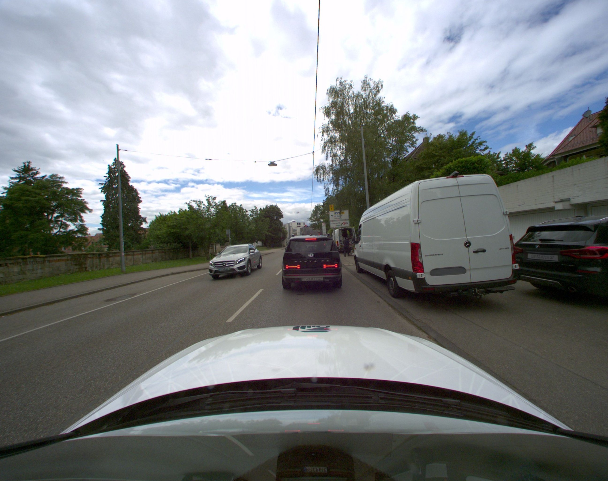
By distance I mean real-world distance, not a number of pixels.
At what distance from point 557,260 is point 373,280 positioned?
462cm

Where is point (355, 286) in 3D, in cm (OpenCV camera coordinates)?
(154, 152, 734)

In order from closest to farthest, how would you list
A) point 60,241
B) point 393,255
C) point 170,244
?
1. point 393,255
2. point 170,244
3. point 60,241

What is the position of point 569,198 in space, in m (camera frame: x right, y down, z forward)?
(9.24, -1.42, 8.05)

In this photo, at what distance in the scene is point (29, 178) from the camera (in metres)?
59.3

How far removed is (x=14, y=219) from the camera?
118 ft

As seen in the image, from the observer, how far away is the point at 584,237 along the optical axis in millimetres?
4049

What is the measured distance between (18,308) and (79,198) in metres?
47.8

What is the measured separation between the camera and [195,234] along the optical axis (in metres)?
22.4

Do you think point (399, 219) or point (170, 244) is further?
point (170, 244)

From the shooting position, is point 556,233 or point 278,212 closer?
point 556,233

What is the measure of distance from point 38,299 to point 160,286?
11.6 feet

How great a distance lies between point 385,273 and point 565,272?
3388 millimetres

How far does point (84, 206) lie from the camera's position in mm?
39943

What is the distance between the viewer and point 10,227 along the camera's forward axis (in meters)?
35.4

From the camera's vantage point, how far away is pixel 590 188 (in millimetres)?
7451

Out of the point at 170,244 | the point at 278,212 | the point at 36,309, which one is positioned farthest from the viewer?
the point at 278,212

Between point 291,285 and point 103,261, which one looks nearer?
point 291,285

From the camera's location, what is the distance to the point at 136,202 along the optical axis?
156ft

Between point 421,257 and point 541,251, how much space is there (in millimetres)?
2618

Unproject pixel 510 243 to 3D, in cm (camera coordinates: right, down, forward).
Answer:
(391, 9, 439)

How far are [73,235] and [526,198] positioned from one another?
6391 cm

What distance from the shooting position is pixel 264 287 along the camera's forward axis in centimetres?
749
